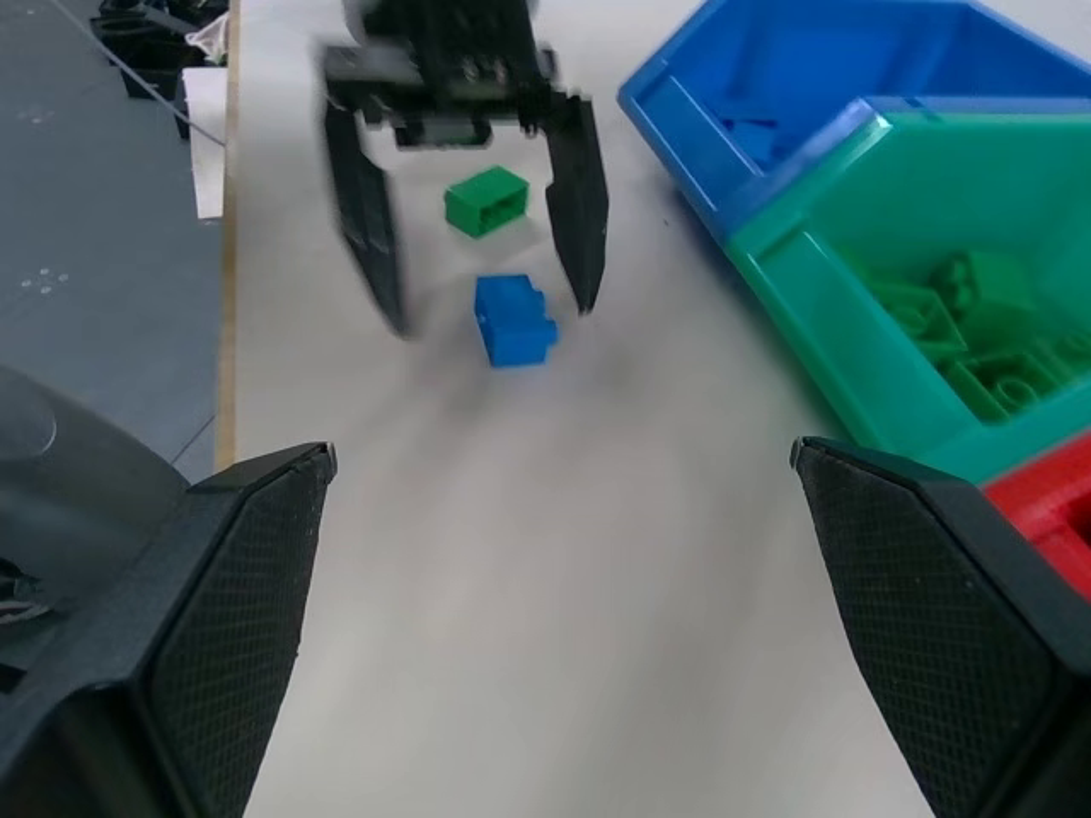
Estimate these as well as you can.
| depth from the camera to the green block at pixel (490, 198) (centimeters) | 27.6 |
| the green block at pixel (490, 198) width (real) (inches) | 0.9 |
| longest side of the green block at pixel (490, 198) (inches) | 1.5 |
